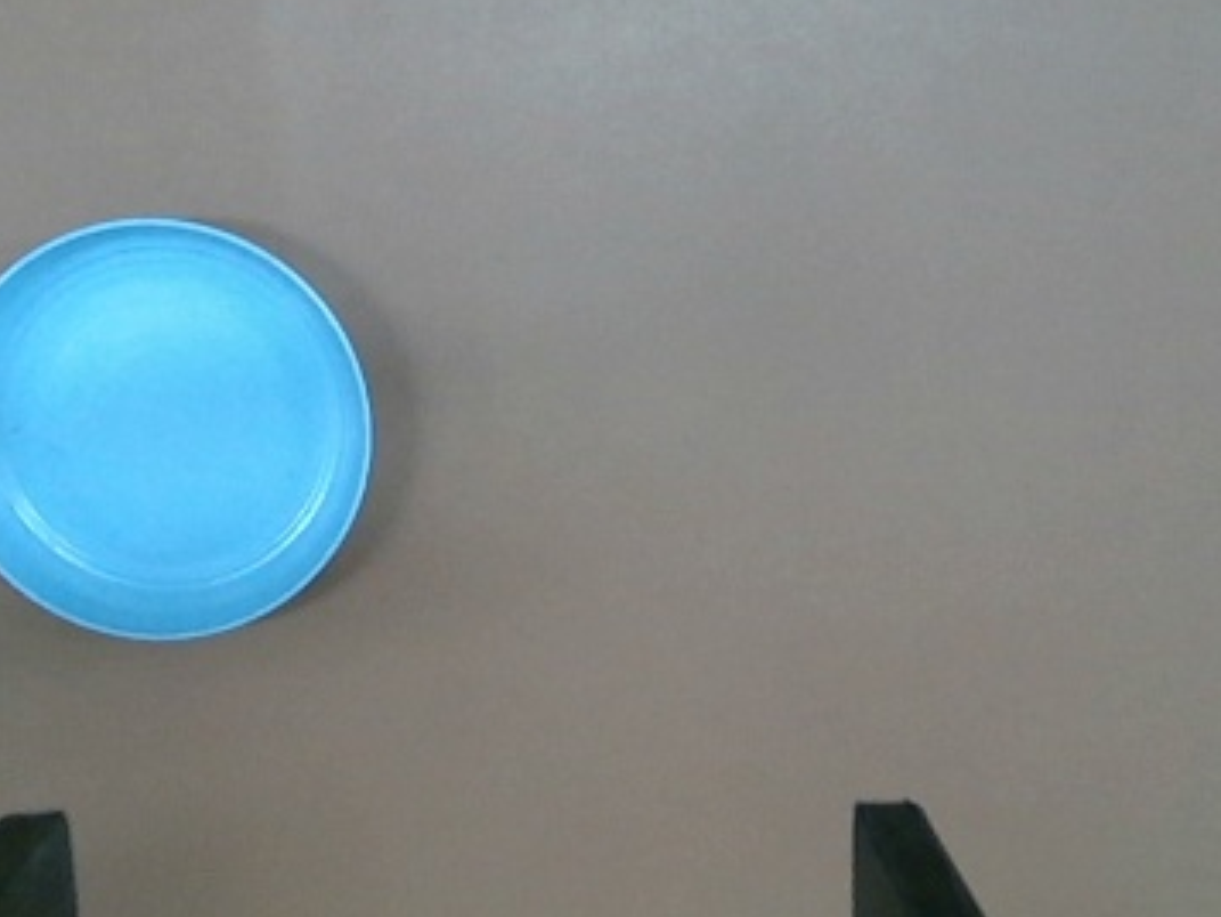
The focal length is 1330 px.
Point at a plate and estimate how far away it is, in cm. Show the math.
Pixel: (155, 422)
Endpoints: (155, 220), (155, 641)
Size in pixels = 641 - 220 = 421 px
True size ~ 19.9 cm
Distance = focal length * true size / size in pixels = 1330 * 19.9 / 421 = 62.9 cm
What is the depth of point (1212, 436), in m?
0.66
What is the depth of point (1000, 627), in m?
0.67
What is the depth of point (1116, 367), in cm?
65.2
